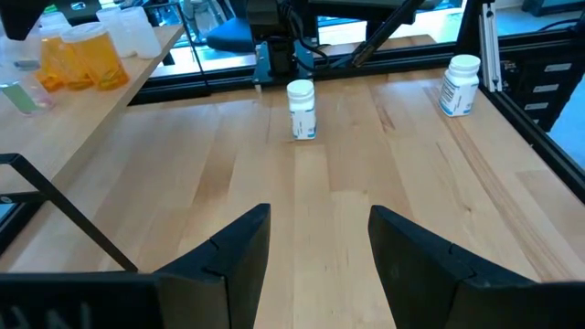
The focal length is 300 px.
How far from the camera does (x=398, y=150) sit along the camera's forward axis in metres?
0.432

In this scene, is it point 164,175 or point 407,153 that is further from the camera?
point 164,175

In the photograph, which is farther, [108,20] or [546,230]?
[108,20]

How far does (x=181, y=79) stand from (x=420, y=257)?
0.683 metres

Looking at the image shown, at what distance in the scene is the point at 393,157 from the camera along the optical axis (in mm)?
422

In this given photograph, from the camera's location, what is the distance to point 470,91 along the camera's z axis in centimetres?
44.2

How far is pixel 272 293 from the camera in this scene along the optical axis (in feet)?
0.987

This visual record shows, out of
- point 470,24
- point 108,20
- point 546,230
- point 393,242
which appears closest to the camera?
point 393,242

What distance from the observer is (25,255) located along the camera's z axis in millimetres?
376

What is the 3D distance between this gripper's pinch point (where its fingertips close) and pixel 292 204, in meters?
0.276

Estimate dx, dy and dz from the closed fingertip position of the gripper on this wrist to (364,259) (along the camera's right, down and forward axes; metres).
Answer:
(0.064, 0.079, 0.206)

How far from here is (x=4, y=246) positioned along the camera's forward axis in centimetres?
38.7

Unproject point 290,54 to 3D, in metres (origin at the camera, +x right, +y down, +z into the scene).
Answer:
(-0.010, -0.223, 0.585)

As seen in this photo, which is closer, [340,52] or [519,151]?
[519,151]

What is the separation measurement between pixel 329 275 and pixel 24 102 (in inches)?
15.20

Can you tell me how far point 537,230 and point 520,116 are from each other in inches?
8.88

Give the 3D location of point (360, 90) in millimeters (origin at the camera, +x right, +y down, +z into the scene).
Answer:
(126, -148, 568)

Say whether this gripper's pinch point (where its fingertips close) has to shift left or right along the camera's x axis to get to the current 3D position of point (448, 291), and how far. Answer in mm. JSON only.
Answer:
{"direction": "right", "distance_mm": 20}

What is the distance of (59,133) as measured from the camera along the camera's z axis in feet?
0.980

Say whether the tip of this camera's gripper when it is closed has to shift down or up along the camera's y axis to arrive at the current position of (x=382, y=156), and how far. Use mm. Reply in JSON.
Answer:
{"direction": "up", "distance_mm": 34}

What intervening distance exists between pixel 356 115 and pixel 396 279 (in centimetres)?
45.0

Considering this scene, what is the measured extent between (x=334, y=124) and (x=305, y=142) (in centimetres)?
6.2

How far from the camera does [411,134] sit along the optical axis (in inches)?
17.88

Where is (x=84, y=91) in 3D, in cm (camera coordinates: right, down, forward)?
(-26.3, -9.4, 36.5)

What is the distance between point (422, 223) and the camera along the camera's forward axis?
33.8 cm

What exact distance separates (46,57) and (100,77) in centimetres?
6.6

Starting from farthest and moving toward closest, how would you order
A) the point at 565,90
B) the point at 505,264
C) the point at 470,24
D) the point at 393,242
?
the point at 565,90
the point at 470,24
the point at 505,264
the point at 393,242
